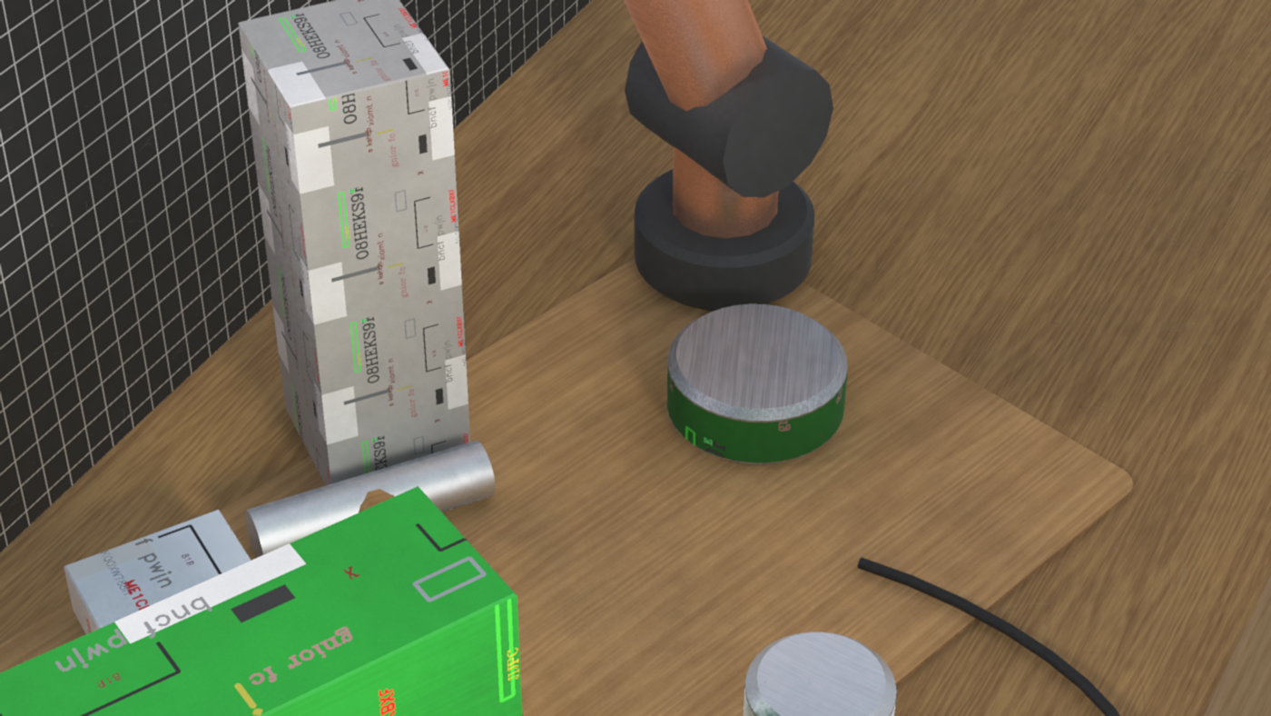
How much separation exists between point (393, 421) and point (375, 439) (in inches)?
0.47

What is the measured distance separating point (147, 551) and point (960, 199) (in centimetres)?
49.1

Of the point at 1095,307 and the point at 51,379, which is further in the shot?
the point at 51,379

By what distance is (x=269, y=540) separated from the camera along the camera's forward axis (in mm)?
1036

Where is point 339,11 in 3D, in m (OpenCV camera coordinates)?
(-0.126, -0.147, 1.002)

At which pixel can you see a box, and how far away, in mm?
(359,231), 999 mm

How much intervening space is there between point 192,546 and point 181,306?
57.5 cm

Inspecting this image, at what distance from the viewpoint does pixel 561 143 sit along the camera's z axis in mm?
1311

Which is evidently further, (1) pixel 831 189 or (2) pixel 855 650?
(1) pixel 831 189

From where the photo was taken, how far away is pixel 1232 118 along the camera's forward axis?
1.332 meters

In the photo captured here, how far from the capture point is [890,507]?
1.084 meters

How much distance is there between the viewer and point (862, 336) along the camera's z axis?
1.178 meters

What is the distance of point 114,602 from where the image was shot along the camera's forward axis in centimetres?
99.6

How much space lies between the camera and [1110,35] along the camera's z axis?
1.398m

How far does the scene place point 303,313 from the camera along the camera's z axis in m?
1.033

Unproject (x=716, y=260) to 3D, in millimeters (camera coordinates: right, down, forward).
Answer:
(40, -48, 1171)

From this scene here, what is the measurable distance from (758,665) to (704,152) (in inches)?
14.47

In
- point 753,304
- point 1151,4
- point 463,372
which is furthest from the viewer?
point 1151,4
